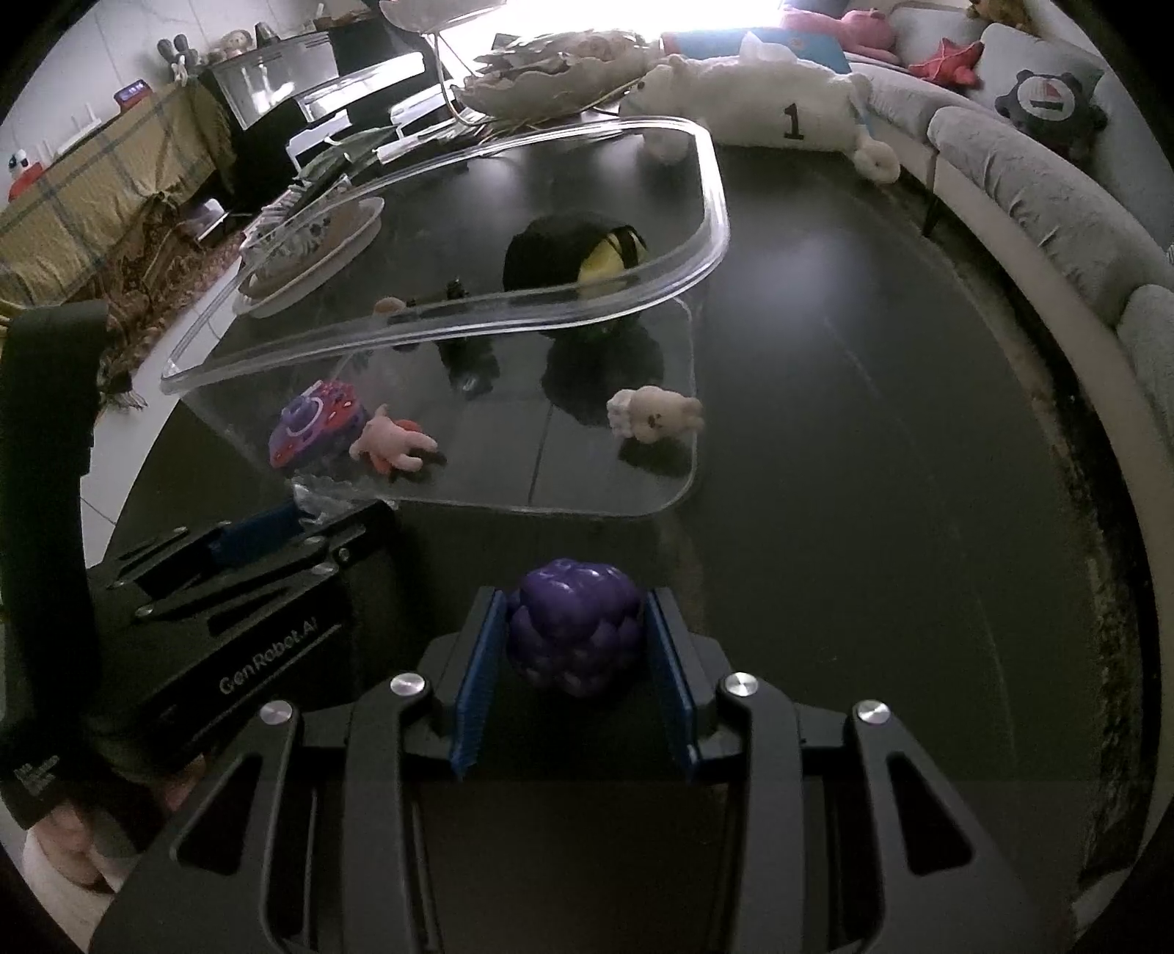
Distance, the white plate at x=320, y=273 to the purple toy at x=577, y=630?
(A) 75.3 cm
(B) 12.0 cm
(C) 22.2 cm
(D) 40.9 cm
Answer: D
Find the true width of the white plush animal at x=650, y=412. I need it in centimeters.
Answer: 1.9 cm
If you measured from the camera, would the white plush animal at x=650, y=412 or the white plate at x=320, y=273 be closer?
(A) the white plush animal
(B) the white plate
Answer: A
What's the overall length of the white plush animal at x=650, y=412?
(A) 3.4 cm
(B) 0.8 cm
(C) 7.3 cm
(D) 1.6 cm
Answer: A
